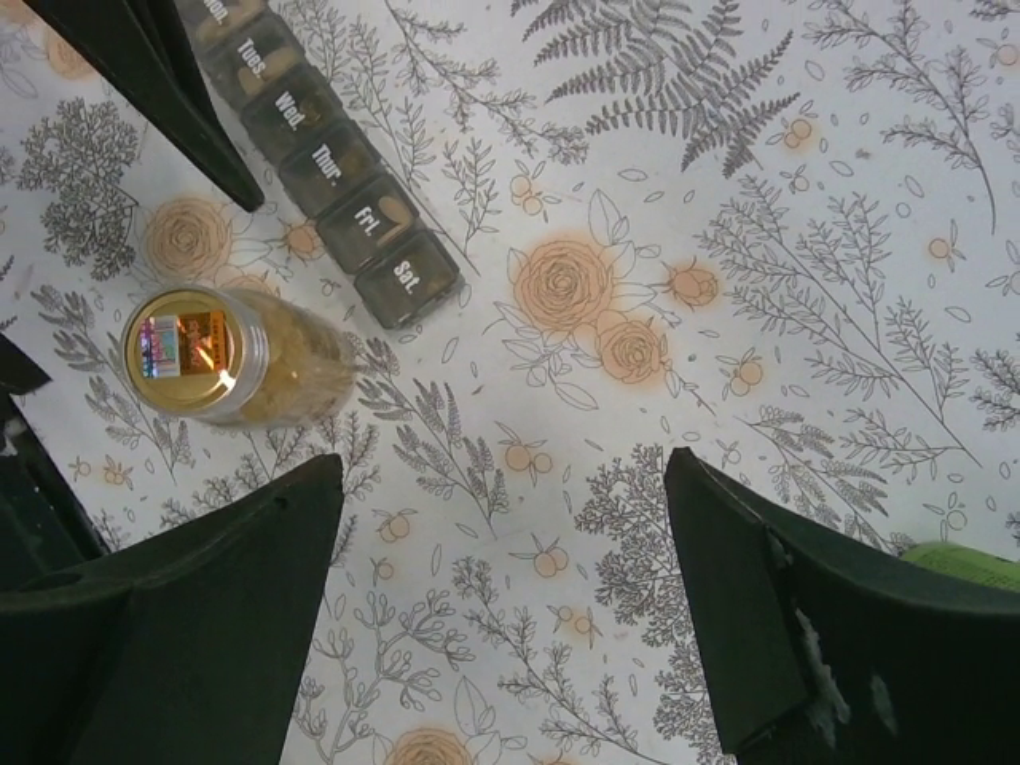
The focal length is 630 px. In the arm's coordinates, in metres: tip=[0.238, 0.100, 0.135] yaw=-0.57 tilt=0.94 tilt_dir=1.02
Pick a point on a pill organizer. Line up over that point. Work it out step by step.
Pill organizer: pixel (330, 168)
Where the gripper would land: (518, 453)
Gap right in the image ≈ -0.076 m
Gap up in the image ≈ 0.118 m
Image right, in the arm's axes = (cos(yaw), sin(yaw)) = (cos(-0.57), sin(-0.57)) = (0.842, -0.540)
Image up, in the arm's axes = (-sin(yaw), cos(yaw)) = (0.540, 0.842)
Move = gap right × image right + gap up × image up = -0.076 × (0.842, -0.540) + 0.118 × (0.540, 0.842) = (0.000, 0.140) m
Goal = tip + move = (0.238, 0.100) + (0.000, 0.140) = (0.238, 0.240) m
Length of the move = √(0.000² + 0.140²) = 0.140 m
Lined up before moving (within 0.02 m)? 0.140 ≥ 0.02, so no
